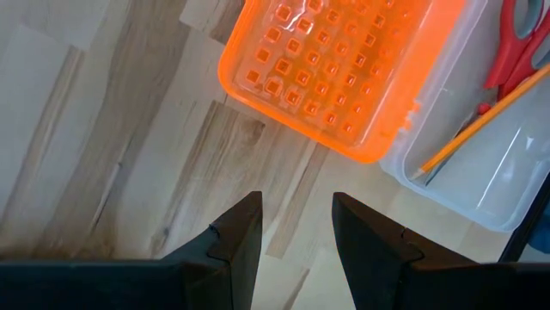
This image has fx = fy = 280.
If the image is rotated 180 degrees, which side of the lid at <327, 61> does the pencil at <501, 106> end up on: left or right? Left.
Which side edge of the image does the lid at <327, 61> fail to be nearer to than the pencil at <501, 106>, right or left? Right.
